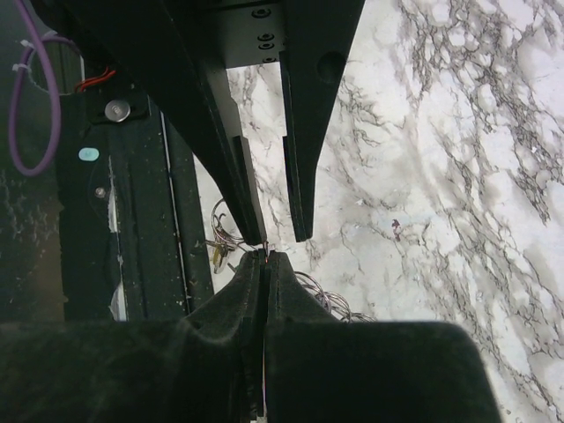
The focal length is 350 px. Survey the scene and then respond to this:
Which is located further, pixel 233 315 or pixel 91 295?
pixel 91 295

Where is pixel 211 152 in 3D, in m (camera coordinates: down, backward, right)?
(-0.020, -0.115, -0.024)

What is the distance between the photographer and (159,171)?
398mm

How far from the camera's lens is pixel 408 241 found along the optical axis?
14.89 inches

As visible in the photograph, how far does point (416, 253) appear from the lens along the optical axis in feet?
1.231

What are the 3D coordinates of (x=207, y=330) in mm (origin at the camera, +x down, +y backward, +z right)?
(23, -68, -15)

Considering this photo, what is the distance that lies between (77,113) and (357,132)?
1.103 feet

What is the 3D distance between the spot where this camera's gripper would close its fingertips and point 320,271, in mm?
229

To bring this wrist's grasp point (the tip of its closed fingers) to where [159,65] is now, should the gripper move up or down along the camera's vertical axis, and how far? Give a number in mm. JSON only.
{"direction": "up", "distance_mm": 58}

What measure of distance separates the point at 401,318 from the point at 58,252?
37.2 cm

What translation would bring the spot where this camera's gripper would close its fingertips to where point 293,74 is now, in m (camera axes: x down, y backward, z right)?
(-0.058, 0.053, 0.008)

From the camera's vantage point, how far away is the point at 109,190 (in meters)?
0.387

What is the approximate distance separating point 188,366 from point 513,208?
444 mm

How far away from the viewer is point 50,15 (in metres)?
0.326

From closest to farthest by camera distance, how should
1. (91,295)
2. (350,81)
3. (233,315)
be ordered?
(233,315) → (91,295) → (350,81)

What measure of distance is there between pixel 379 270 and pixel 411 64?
265 mm

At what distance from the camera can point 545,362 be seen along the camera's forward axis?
34.9cm

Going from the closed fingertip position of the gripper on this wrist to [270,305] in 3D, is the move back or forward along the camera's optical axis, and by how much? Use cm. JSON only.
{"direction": "back", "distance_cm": 6.3}

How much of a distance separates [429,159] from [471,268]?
13.0 cm

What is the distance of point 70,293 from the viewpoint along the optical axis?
359mm

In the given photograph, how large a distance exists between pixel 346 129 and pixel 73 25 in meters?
0.305

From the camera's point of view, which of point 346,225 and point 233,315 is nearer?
point 233,315

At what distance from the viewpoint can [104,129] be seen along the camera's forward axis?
40.6cm

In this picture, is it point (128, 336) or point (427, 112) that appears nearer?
point (128, 336)

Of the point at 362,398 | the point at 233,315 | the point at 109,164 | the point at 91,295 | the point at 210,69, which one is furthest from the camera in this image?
the point at 109,164

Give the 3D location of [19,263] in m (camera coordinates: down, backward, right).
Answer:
(0.053, -0.366, -0.284)

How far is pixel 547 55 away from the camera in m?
0.441
